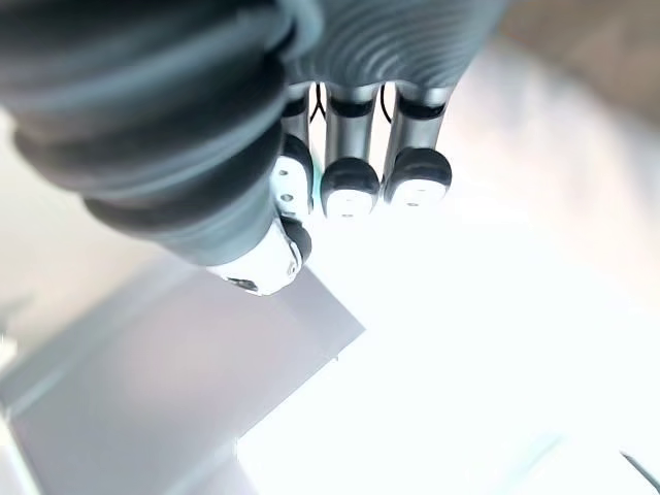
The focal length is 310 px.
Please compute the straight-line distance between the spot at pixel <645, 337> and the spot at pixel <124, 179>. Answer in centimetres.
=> 26.9 cm
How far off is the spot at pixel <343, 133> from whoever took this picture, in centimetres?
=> 11.3 cm
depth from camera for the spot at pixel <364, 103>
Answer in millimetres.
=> 107 mm
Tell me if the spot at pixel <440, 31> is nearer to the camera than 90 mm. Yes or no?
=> yes
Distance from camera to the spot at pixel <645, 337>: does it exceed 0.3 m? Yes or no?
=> no
